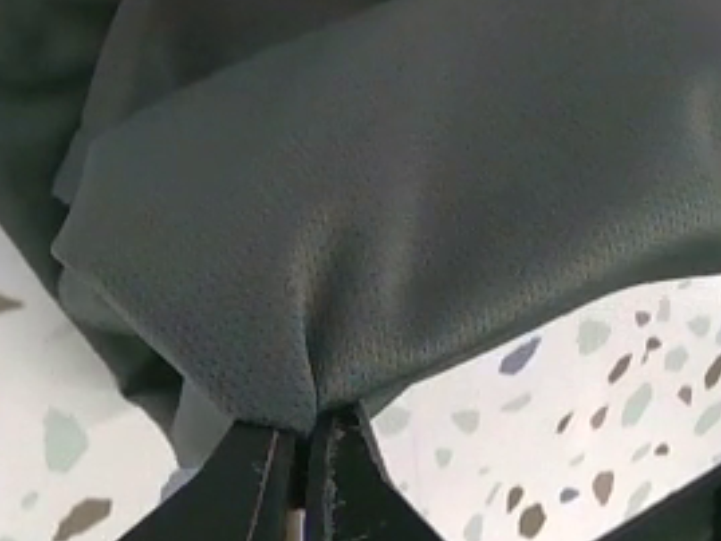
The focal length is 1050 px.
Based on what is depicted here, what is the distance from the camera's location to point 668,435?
47.3 cm

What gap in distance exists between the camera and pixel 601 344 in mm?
416

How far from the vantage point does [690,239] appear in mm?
149

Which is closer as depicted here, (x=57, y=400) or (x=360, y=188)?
(x=360, y=188)

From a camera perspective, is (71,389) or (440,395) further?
(440,395)

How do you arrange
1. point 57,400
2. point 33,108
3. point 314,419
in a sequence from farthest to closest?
point 57,400 → point 33,108 → point 314,419

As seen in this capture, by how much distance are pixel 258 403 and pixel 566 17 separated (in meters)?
0.084

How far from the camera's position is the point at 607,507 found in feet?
1.539

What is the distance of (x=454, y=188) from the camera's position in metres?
0.148

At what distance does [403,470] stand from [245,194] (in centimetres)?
25.1

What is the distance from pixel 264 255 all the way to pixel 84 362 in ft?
0.545

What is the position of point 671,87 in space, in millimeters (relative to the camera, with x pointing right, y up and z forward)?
(46, 27, 154)

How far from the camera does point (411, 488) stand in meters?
0.389

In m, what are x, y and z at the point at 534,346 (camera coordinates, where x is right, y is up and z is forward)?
(0.065, -0.028, 0.393)

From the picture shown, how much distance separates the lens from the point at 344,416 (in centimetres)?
12.9

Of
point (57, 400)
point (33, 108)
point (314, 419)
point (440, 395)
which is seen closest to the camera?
point (314, 419)

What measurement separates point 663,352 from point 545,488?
0.076 m

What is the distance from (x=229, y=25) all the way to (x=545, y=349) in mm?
199

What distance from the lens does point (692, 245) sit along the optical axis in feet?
0.493

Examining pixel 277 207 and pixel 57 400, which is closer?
pixel 277 207

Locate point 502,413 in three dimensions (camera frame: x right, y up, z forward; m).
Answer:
(0.054, -0.054, 0.400)

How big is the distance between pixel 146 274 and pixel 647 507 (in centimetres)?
40.1

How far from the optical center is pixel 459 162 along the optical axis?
5.92 inches
